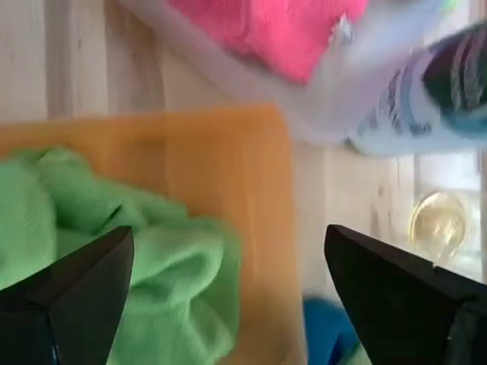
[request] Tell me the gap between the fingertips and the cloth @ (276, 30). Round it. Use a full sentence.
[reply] From the fingertips, the distance to the cloth @ (276, 30) comes to 19 centimeters.
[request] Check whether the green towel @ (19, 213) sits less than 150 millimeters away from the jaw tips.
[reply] yes
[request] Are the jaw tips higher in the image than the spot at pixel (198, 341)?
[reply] Yes.
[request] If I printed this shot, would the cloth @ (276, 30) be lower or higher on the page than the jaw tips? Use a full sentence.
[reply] In the shot, the cloth @ (276, 30) appears higher than the jaw tips.
